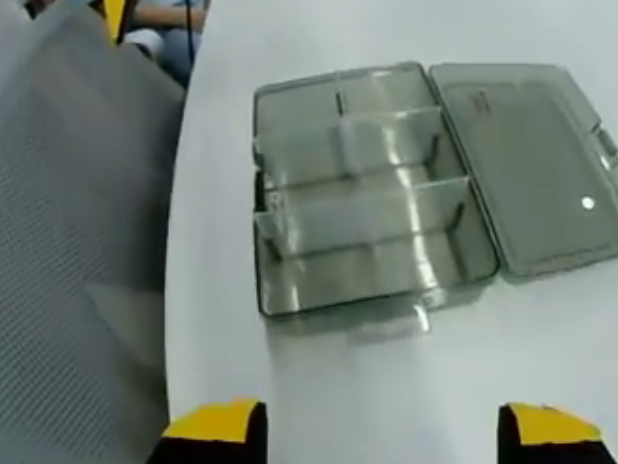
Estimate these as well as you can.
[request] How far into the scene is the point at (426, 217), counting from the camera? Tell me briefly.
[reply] Somewhere near 22.1 cm.
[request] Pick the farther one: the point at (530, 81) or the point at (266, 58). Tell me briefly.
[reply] the point at (266, 58)
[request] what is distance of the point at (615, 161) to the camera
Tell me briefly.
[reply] Approximately 19.8 cm.
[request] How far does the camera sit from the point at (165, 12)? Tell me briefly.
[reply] The camera is 86.7 cm from the point at (165, 12).
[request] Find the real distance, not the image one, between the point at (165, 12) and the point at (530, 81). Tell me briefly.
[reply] roughly 94.3 cm
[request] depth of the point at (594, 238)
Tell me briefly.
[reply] It's 18.2 cm away.
